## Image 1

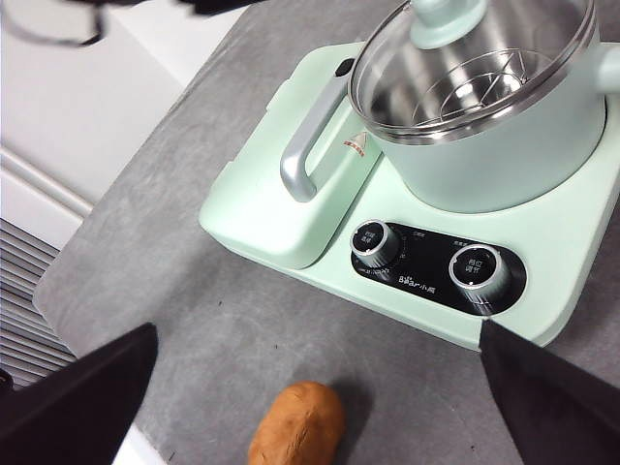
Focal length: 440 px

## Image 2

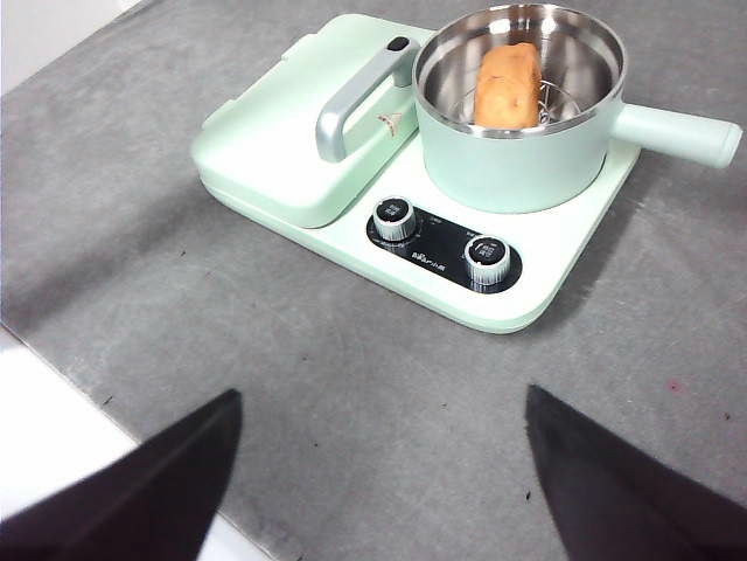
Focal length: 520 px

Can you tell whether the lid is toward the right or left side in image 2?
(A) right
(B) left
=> B
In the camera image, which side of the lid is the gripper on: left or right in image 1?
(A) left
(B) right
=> A
